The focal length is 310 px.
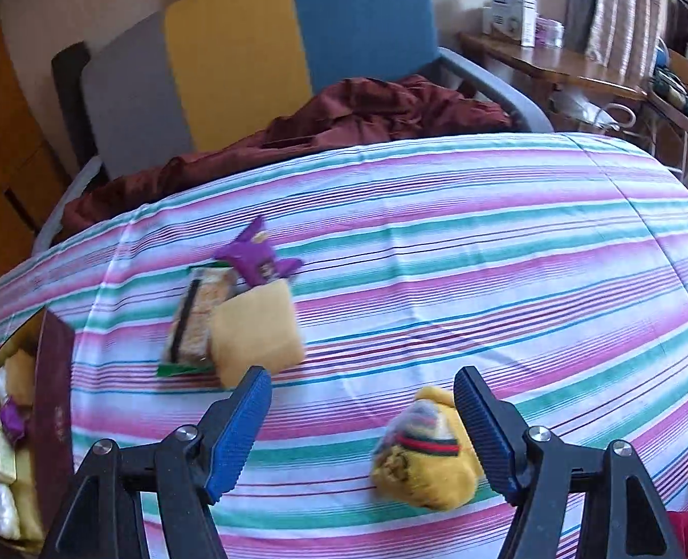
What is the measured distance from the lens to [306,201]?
13.08 inches

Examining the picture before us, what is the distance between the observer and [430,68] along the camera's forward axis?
714 mm

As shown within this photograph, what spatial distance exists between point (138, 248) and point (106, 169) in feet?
2.63

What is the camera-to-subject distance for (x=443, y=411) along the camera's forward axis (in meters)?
0.15

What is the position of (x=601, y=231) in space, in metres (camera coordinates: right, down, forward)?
(0.273, -0.053, 0.248)

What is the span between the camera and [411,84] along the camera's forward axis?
1.751 ft

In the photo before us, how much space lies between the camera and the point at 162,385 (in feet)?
0.73

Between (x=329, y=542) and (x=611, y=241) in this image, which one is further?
(x=611, y=241)

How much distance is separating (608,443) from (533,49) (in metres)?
1.14

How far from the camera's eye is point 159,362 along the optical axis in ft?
0.78

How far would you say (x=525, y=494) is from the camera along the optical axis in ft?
0.17

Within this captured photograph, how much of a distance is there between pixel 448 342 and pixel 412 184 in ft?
0.61

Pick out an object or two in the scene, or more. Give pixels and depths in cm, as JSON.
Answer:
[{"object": "green-edged cracker packet", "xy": [198, 317], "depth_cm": 23.3}, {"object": "purple packet", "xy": [257, 258], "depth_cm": 24.7}, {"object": "wooden side table", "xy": [562, 67], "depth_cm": 56.2}, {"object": "tan sponge-like cake", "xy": [257, 332], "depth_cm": 20.3}, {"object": "yellow wrapped snack", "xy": [428, 452], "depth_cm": 12.7}, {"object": "maroon cloth", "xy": [349, 118], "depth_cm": 49.1}]

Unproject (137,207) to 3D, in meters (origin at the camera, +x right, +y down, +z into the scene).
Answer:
(-0.347, -0.121, 0.432)

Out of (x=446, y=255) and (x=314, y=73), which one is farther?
(x=314, y=73)

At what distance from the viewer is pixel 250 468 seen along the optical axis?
0.18 m

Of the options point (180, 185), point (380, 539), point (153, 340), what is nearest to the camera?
point (380, 539)

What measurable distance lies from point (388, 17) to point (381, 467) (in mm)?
935
